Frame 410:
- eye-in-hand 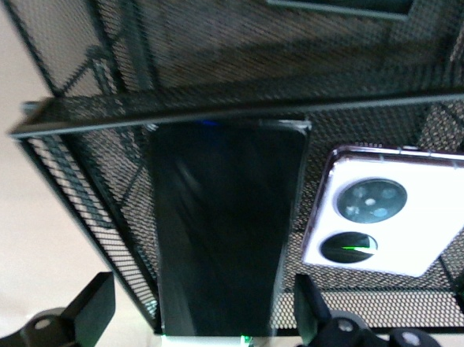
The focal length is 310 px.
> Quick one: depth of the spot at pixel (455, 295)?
about 24.0 cm
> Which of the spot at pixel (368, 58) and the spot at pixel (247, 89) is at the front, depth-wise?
the spot at pixel (247, 89)
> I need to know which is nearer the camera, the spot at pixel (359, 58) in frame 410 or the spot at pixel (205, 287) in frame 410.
the spot at pixel (205, 287) in frame 410
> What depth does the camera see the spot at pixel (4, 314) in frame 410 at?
about 60.0 cm
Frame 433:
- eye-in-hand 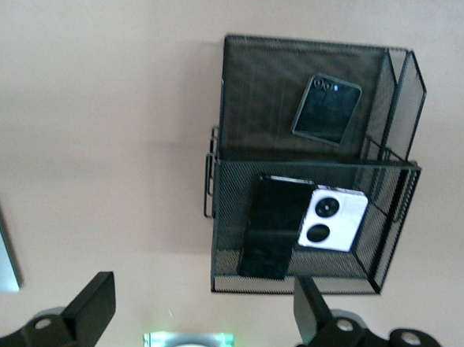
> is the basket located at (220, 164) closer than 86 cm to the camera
yes
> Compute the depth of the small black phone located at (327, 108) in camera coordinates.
about 42.4 cm
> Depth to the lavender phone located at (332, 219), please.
about 40.2 cm
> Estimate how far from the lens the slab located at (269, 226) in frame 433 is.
about 40.1 cm
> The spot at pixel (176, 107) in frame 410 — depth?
about 11.3 cm
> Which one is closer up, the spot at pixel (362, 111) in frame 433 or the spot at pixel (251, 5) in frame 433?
the spot at pixel (251, 5) in frame 433
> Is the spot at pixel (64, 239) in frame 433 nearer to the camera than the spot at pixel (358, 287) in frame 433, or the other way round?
the spot at pixel (358, 287) in frame 433
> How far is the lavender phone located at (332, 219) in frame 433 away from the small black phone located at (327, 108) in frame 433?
about 15.1 cm
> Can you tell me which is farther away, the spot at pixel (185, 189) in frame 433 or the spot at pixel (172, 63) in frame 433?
the spot at pixel (185, 189) in frame 433
